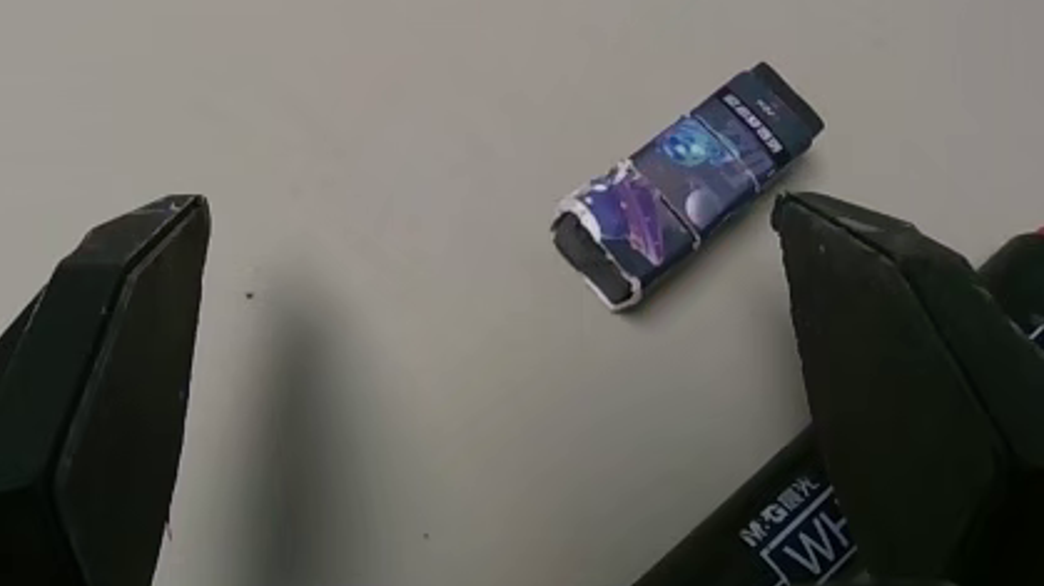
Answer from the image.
Is the tiny block near (683, 183) thinner than 3.7 cm in width?
yes
For horizontal centring in the photo, must the tiny block near (683, 183) travel left or right?
left
